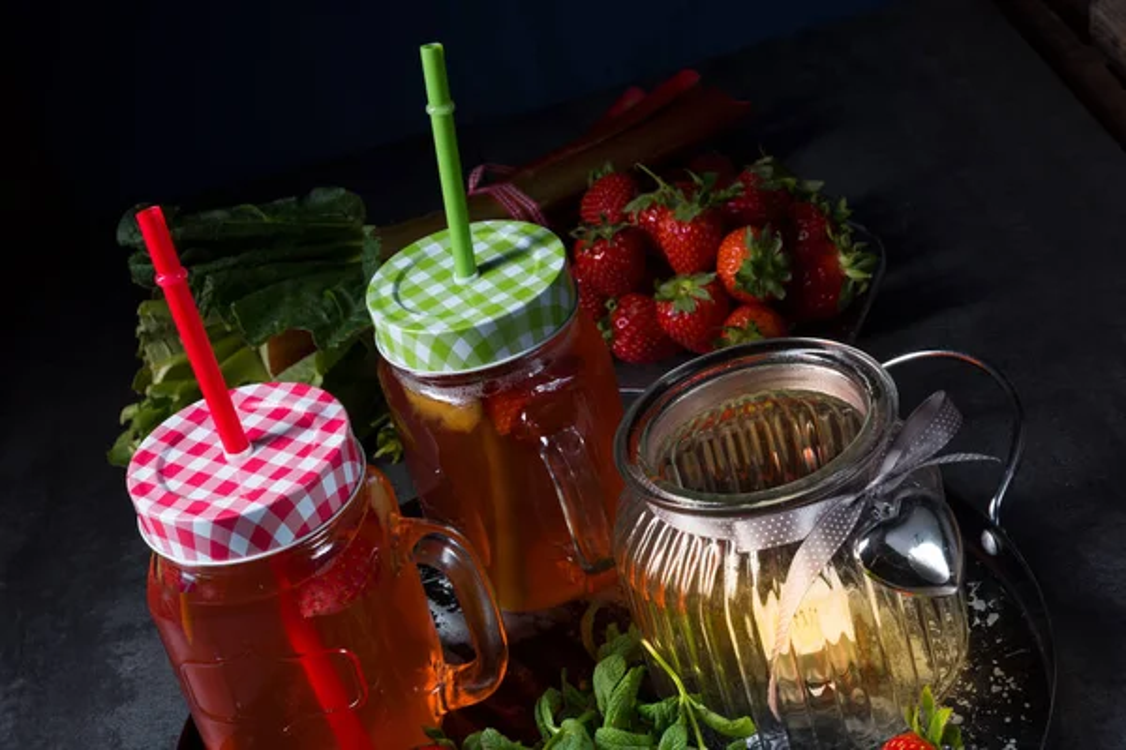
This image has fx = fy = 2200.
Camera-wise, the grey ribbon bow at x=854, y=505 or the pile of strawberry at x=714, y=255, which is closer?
the grey ribbon bow
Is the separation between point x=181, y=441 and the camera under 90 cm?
yes
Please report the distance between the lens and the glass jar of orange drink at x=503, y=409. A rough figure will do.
70 cm
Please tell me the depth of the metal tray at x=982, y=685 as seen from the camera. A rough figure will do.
68 cm
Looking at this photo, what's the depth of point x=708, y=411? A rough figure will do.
69 cm
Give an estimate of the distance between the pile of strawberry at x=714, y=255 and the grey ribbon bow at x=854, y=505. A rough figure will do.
32 cm
